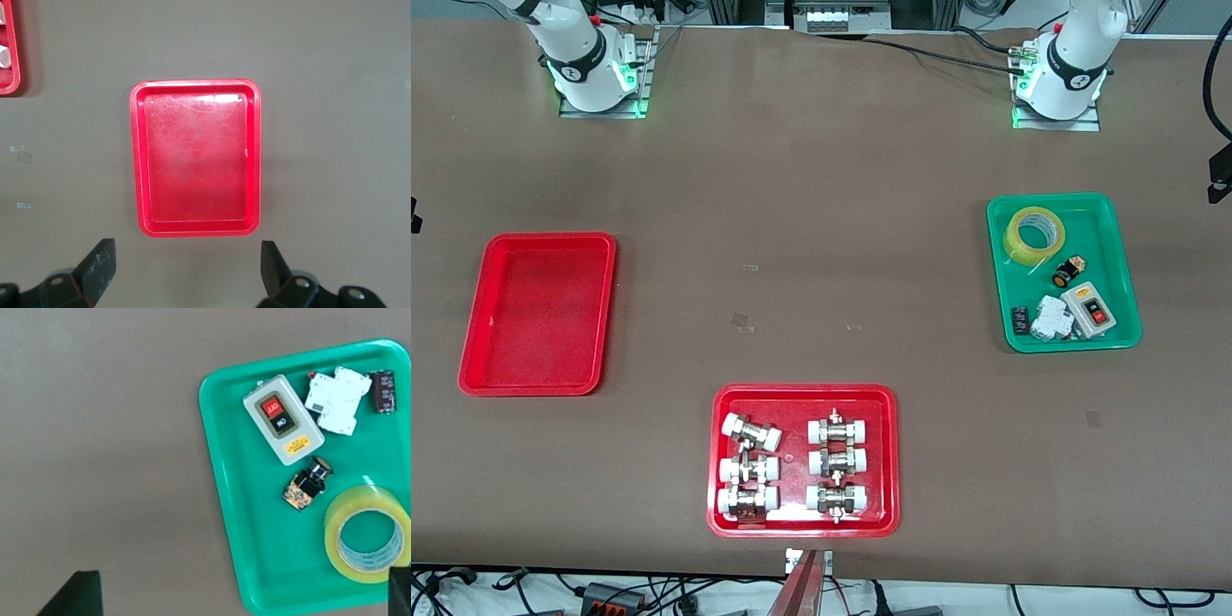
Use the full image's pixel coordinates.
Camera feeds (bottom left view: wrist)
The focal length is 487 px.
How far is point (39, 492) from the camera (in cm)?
64.8
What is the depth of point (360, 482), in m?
0.629
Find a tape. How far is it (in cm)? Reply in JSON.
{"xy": [337, 558], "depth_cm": 59.4}
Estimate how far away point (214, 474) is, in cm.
61.4
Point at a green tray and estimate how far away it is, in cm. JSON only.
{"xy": [249, 502], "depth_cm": 63.8}
